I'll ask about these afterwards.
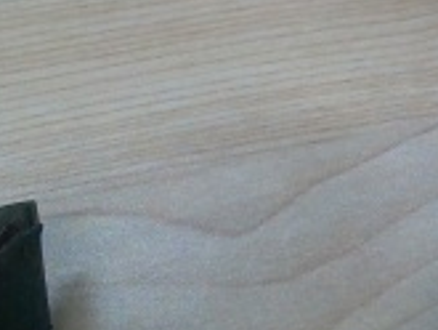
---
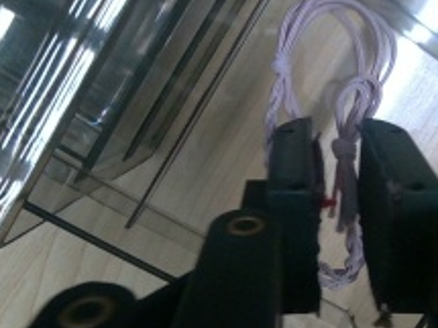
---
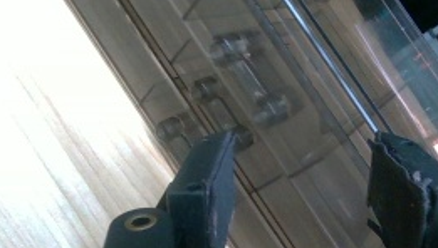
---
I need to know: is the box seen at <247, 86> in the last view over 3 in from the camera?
Yes
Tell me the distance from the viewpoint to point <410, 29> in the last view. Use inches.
8.5 in
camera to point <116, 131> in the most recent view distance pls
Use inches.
7.4 in
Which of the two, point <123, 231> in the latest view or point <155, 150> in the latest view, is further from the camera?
Point <155, 150> in the latest view
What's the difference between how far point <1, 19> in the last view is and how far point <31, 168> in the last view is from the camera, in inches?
1.0 in
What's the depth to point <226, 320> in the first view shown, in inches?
3.8 in
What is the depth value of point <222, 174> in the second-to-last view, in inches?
7.4 in
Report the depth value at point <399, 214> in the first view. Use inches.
4.1 in
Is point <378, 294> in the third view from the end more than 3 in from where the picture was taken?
Yes
